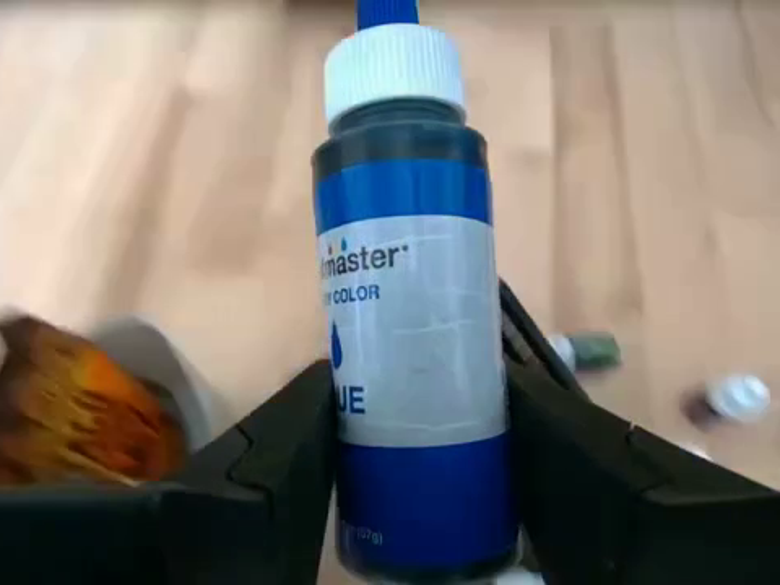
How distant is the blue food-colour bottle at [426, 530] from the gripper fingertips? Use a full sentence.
From the fingertips, the distance to the blue food-colour bottle comes to 33 mm.
